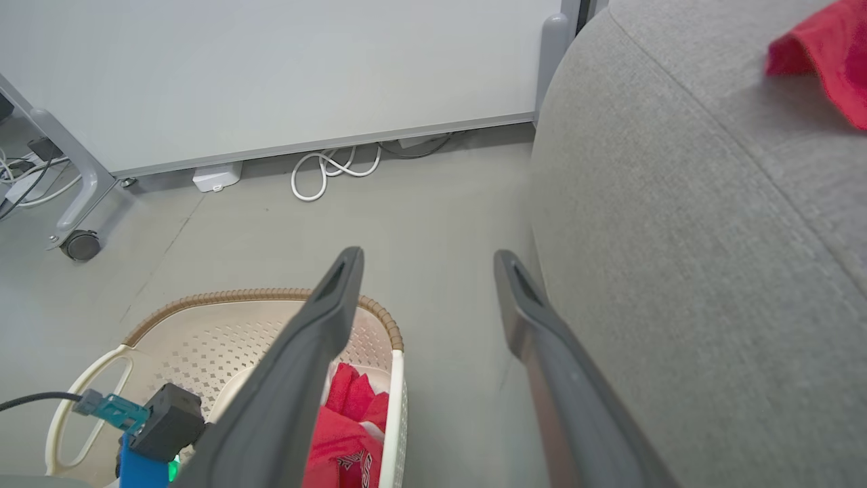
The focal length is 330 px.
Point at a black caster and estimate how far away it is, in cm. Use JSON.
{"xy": [80, 246], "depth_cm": 62.7}
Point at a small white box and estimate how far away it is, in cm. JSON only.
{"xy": [217, 177], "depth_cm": 72.6}
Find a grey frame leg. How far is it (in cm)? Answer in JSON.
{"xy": [89, 186], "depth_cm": 67.2}
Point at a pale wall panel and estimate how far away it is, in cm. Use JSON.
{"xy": [270, 67], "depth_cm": 55.0}
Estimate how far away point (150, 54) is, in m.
0.52
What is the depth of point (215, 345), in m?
0.39
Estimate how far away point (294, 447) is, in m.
0.06
